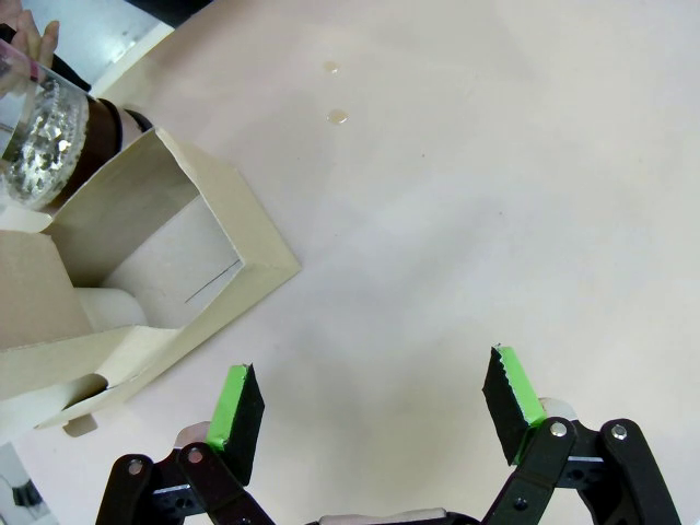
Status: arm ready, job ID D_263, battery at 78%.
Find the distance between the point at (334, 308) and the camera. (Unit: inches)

9.7 inches.

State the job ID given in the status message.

The job ID is D_263.

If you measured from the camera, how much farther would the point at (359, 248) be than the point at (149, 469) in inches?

6.4 inches.

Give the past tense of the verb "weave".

The past tense of "weave" is "wove".

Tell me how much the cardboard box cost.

I can't tell the box's price from the photo.

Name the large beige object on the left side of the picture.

An open cardboard box

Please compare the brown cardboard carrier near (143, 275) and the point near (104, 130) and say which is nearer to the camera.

The point near (104, 130).

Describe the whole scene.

A pale tabletop fills most of the view, with an open beige cardboard box on the left and two small drops near the top. Part of a hand and a clear, shiny object show in the upper left corner. Two black gripper fingers with green on them reach in from the bottom.

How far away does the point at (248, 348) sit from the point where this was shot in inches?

9.9 inches.

